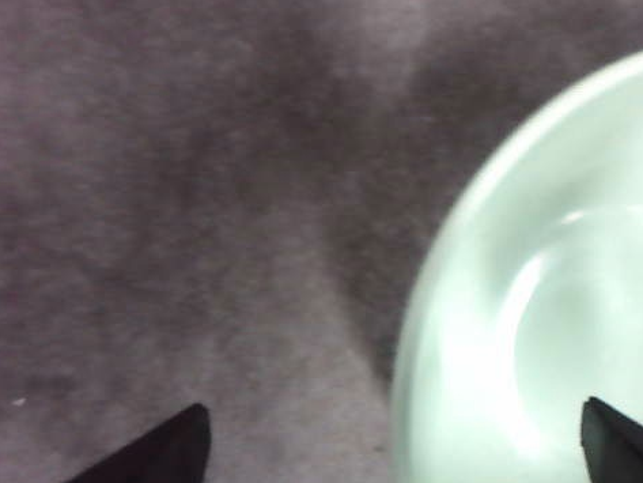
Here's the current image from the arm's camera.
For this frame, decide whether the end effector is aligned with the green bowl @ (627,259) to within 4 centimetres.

Nope

